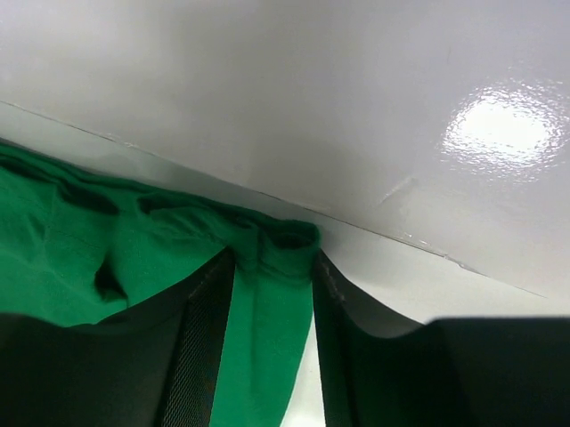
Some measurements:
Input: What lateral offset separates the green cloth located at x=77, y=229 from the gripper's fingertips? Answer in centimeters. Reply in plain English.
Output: Measured sideways from the fingers, the position of the green cloth located at x=77, y=229 is 8.2 cm left.
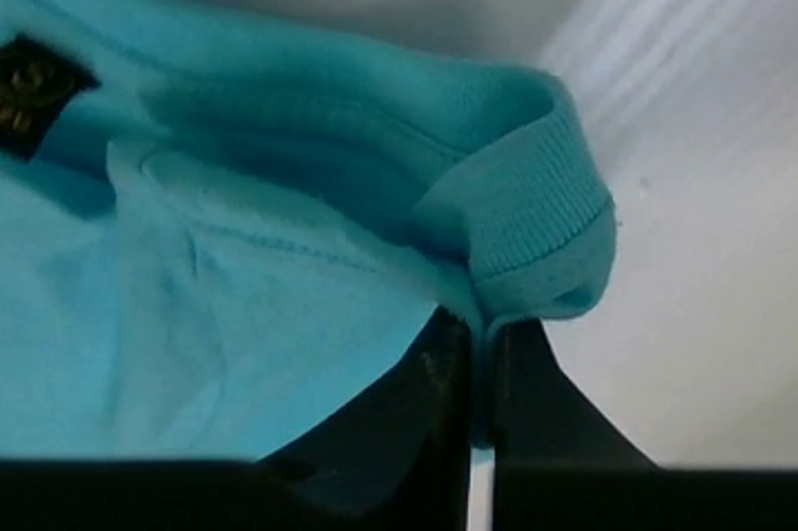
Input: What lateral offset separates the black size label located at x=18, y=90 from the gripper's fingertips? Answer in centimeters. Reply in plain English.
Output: Measured sideways from the fingers, the position of the black size label located at x=18, y=90 is 8.5 cm left.
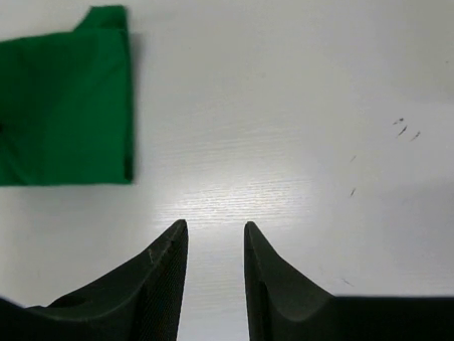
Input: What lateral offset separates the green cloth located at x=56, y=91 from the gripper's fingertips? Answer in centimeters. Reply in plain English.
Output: Measured sideways from the fingers, the position of the green cloth located at x=56, y=91 is 21.5 cm left.
